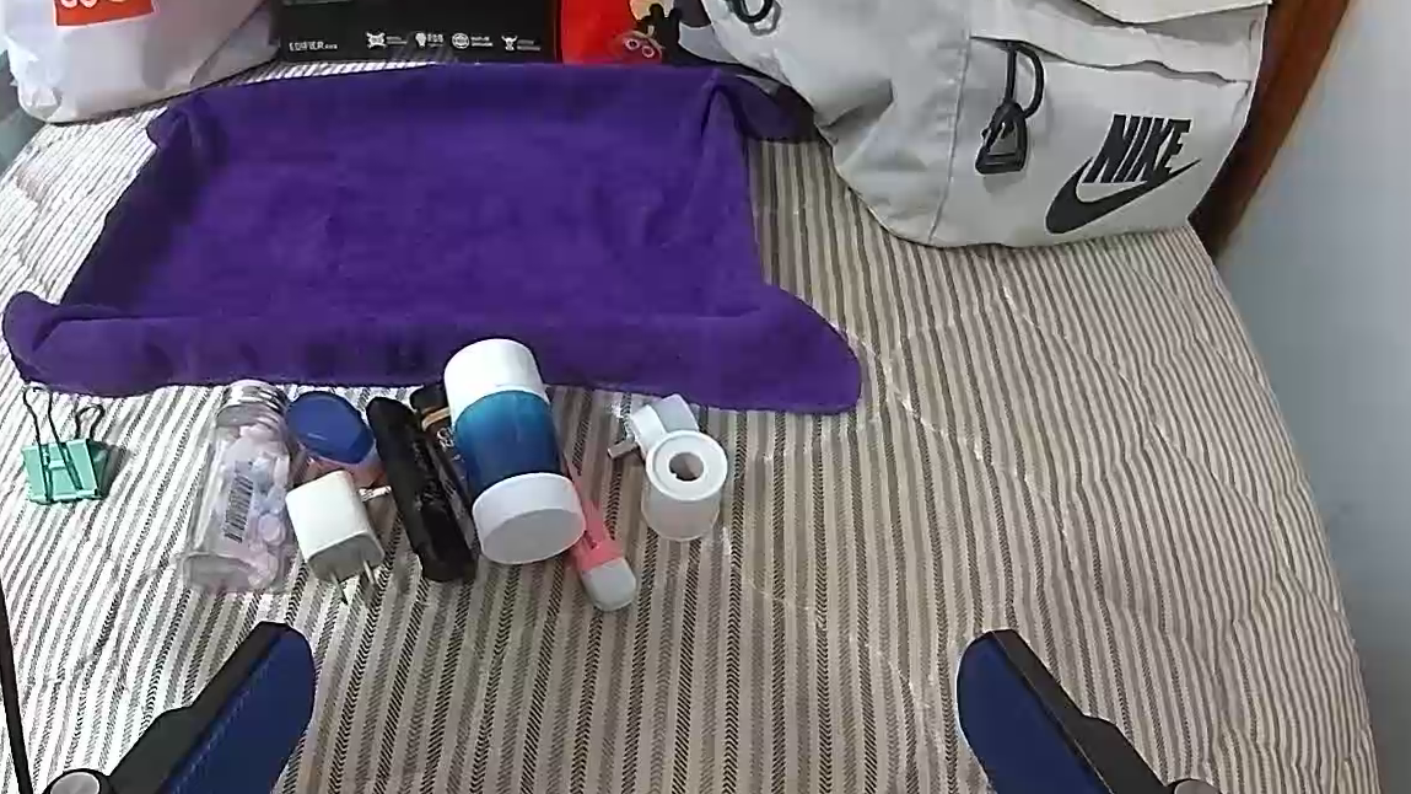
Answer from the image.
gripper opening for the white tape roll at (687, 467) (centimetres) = 3
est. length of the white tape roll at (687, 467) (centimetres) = 4
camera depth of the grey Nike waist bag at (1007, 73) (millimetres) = 297
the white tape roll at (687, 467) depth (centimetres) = 27
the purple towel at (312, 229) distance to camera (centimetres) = 36
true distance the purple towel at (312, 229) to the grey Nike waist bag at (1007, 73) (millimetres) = 354
